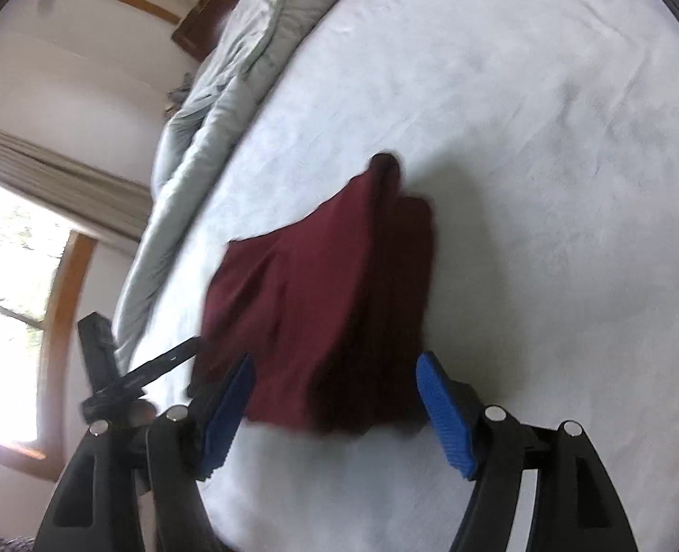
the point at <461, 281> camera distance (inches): 7.6
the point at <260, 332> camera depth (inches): 10.0
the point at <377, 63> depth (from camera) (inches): 16.0
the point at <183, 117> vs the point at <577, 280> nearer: point at <577, 280>
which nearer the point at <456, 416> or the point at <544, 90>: point at <456, 416>
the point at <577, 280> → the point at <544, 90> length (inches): 7.1
